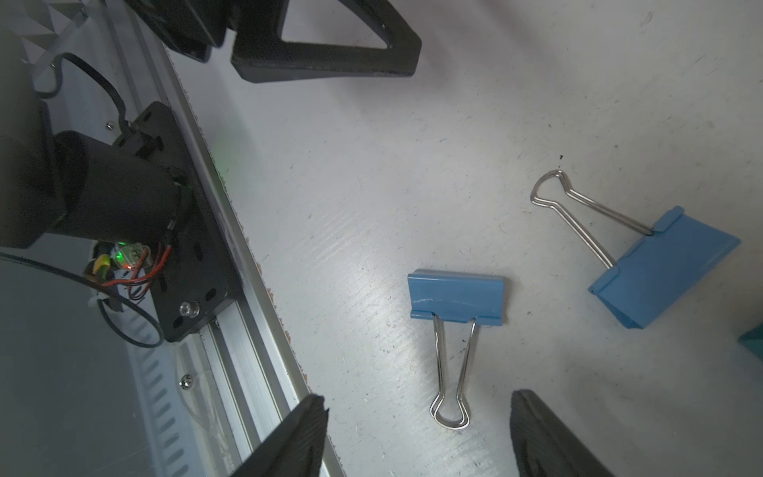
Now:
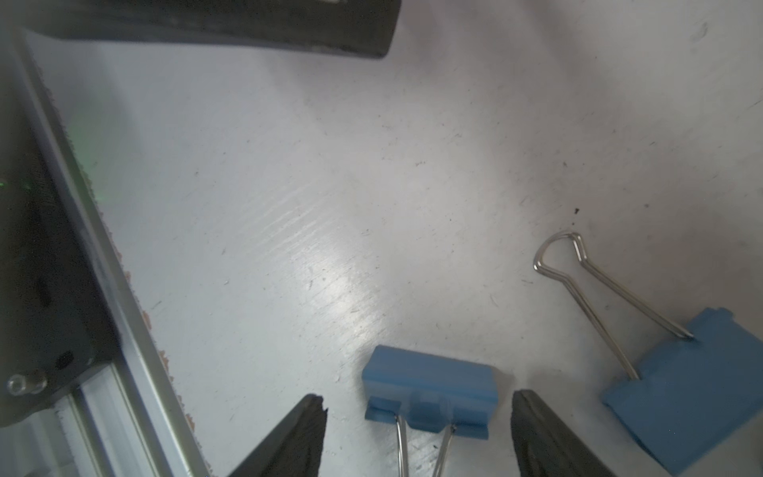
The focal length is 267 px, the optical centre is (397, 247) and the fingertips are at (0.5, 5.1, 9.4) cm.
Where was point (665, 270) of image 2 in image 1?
[635, 190]
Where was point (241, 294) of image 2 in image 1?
[321, 244]
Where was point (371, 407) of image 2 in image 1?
[414, 310]
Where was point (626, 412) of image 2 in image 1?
[608, 294]
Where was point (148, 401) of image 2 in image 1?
[260, 323]
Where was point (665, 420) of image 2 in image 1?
[636, 292]
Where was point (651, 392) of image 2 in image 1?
[625, 275]
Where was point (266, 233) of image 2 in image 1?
[338, 200]
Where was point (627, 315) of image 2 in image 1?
[607, 226]
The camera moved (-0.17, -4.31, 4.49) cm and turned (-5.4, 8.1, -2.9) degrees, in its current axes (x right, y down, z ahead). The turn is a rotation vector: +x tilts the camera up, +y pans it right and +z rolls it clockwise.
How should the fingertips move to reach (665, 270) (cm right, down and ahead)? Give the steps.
In image 1: (635, 190)
Lens distortion: small
Corrected for the turn = (635, 190) rotated by (5.4, -8.1, 2.9) degrees = (581, 181)
Shift in y = 181 - 270 = -89 px
Pixels from centre = 181 - 247 = -66 px
Depth = (focal length × move down - pixels from centre × move ahead) / shift = (267 × (-4.31) - (-66) × 4.49) / (-89) = (-1150.77 - (-296.34)) / (-89) = -854.43 / (-89) = 9.6 cm
Right of the camera = (x - centre x) × depth / focal length = (665 - 397) × 9.6 / 267 = 9.6 cm
Down from the camera = (y - centre y) × depth / focal length = (270 - 247) × 9.6 / 267 = 0.8 cm
From the fingertips = (right, down, depth) - fingertips = (9.6, 0.8, 9.6) - (0.5, 5.1, 9.4) = (9.1, -4.3, 0.2) cm
Would the fingertips close on that exact spot? no
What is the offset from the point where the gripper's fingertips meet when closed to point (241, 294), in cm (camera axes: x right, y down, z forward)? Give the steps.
In image 1: (321, 244)
Lens distortion: small
Corrected for the turn = (321, 244) rotated by (5.4, -8.1, 2.9) degrees = (278, 213)
Shift in y = 213 - 294 = -81 px
Pixels from centre = 213 - 247 = -34 px
Depth = (focal length × move down - pixels from centre × move ahead) / shift = (267 × (-4.31) - (-34) × 4.49) / (-81) = (-1150.77 - (-152.66)) / (-81) = -998.11 / (-81) = 12.3 cm
Right of the camera ≈ -7.3 cm
Down from the camera ≈ 2.0 cm
From the fingertips = (right, down, depth) - fingertips = (-7.3, 2.0, 12.3) - (0.5, 5.1, 9.4) = (-7.8, -3.1, 2.9) cm
Would the fingertips close on that exact spot? no
